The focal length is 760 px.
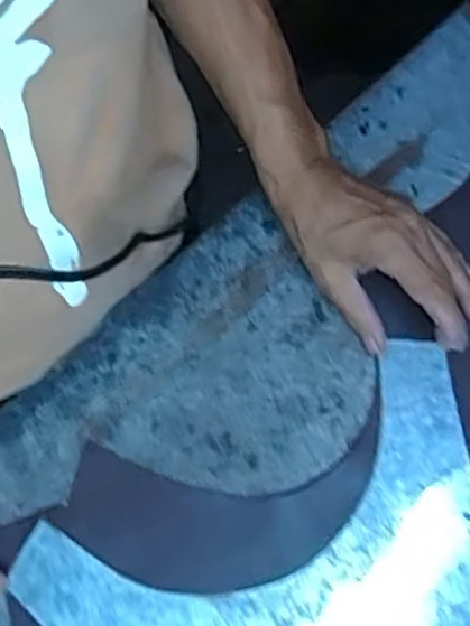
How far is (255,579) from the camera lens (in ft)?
1.521

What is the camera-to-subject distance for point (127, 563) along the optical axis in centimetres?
46.5

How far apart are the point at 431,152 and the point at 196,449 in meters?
0.266

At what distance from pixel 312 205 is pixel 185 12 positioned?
134 millimetres

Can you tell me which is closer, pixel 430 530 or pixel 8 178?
pixel 8 178

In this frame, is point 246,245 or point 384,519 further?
point 246,245

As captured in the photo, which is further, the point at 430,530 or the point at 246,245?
the point at 246,245

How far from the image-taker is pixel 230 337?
503 mm

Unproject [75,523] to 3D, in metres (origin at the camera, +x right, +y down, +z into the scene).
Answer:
(-0.098, 0.130, 0.471)

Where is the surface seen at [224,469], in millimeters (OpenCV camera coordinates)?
(-6, 100, 481)

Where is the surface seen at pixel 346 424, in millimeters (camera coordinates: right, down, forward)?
(72, 73, 487)

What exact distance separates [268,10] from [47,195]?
0.651 ft

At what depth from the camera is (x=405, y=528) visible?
467 millimetres

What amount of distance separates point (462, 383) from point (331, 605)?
16.3 cm

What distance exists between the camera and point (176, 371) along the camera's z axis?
49.8 centimetres

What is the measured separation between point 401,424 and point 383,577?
9.4 centimetres

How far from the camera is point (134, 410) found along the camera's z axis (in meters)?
0.490

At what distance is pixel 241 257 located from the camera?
51.4 centimetres

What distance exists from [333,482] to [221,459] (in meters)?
0.073

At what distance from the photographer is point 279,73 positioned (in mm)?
452

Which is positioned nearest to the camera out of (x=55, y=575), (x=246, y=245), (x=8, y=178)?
(x=8, y=178)

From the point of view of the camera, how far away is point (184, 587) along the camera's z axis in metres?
0.461

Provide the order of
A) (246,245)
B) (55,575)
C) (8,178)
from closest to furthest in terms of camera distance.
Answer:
(8,178) → (55,575) → (246,245)
